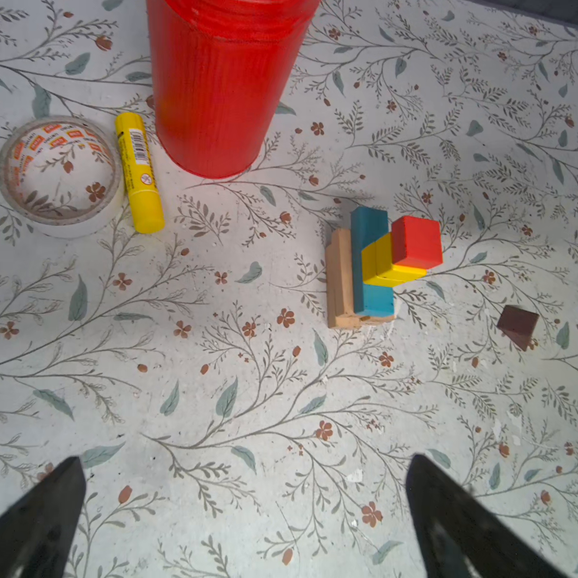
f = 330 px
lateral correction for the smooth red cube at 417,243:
right
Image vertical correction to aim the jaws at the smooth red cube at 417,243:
up
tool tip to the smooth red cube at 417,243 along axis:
15.4 cm
